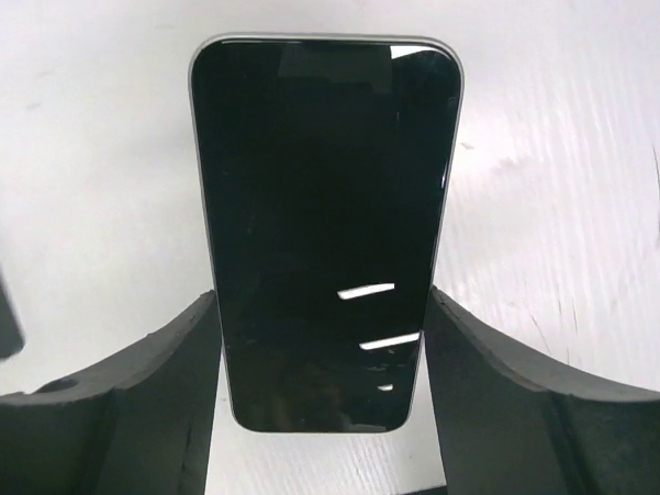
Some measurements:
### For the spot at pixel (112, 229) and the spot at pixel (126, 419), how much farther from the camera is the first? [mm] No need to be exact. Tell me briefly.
Looks like 150 mm.

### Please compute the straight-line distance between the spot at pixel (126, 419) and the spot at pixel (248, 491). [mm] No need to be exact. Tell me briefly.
Around 209 mm.

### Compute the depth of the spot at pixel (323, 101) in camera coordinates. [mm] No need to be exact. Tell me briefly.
Somewhere near 111 mm.

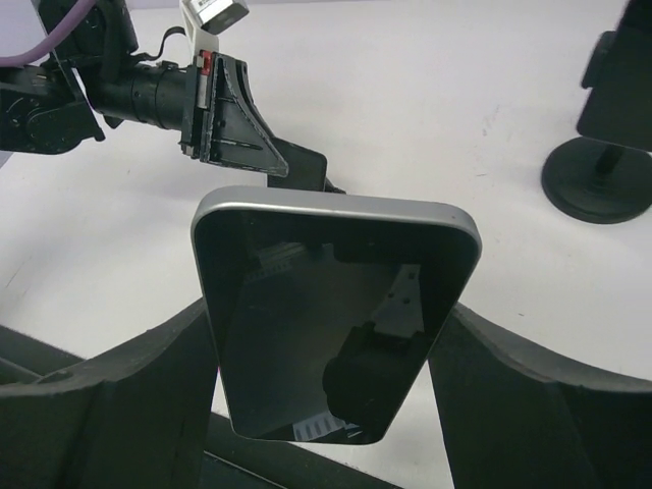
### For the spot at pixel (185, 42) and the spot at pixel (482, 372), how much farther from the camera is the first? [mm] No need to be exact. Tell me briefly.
Looks like 661 mm.

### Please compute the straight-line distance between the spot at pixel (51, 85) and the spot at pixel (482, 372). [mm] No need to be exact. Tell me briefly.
Around 404 mm.

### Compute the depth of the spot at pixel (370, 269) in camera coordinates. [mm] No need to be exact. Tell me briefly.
Somewhere near 103 mm.

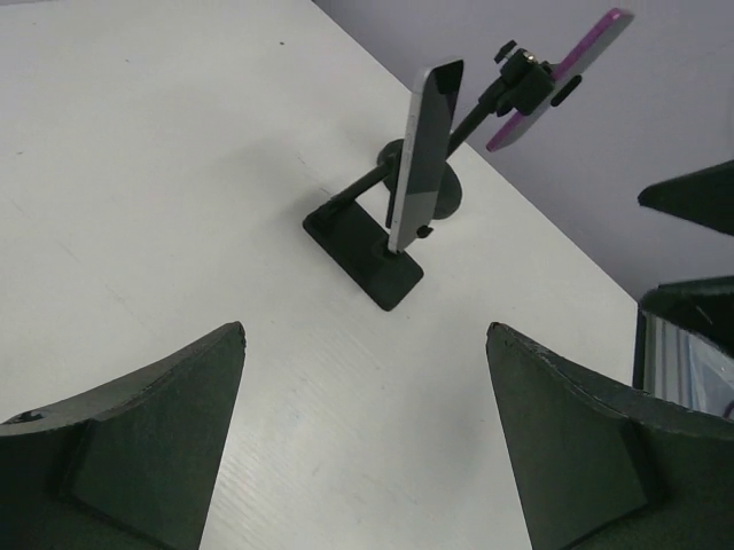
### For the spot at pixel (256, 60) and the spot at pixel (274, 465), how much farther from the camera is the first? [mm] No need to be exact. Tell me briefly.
Looks like 214 mm.

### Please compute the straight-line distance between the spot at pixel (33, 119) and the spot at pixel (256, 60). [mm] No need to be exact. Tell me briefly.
Around 247 mm.

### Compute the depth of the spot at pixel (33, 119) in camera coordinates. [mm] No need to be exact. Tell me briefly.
Somewhere near 324 mm.

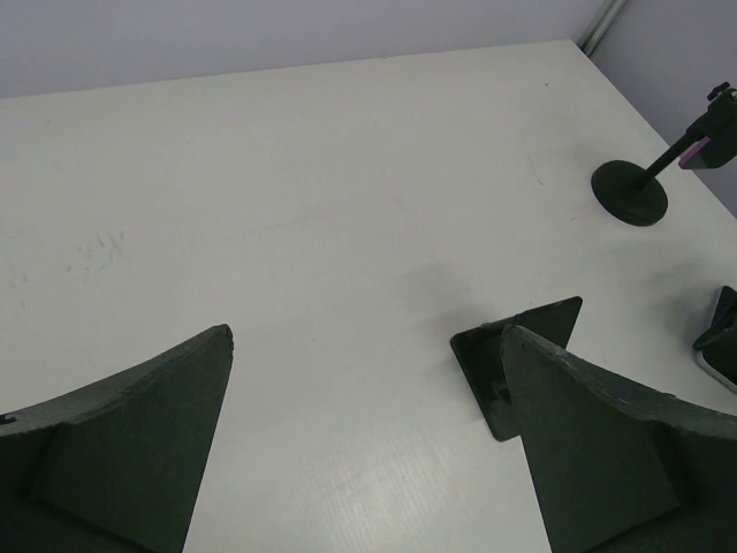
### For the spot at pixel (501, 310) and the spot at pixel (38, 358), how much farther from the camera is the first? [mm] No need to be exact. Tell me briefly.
Looks like 126 mm.

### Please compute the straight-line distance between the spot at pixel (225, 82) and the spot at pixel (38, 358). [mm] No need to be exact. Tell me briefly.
Around 401 mm.

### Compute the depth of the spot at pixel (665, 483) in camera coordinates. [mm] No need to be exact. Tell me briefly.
Somewhere near 68 mm.

